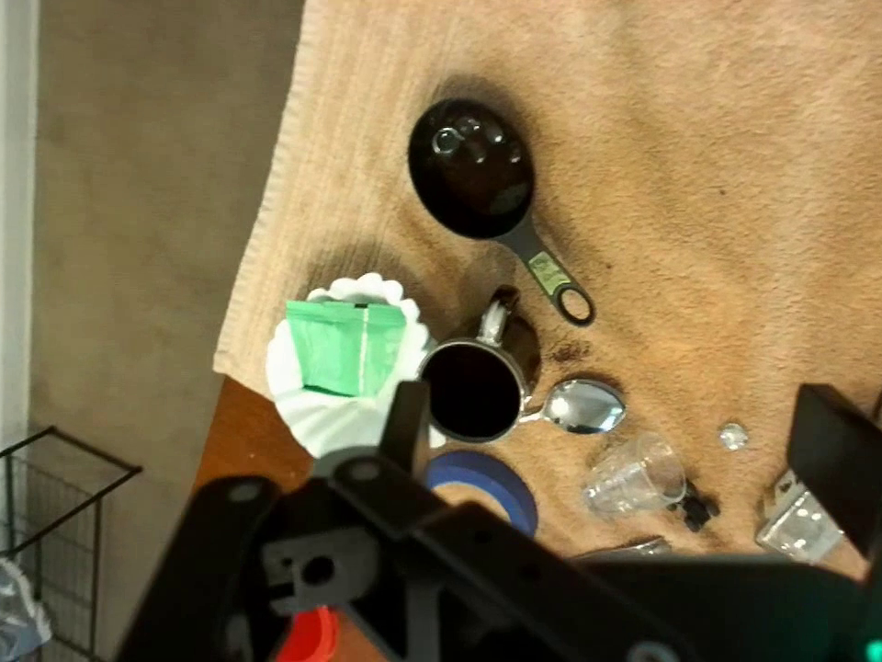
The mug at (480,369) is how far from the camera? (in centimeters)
47.1 cm or so.

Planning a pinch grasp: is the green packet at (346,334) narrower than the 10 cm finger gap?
Yes

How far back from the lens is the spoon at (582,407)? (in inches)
The depth is 18.9 in.

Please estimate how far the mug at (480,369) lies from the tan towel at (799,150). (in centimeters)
Straight line: 24.3 cm.

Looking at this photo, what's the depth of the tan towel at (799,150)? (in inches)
Somewhere near 16.0 in.

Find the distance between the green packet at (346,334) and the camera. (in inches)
About 19.7 in.

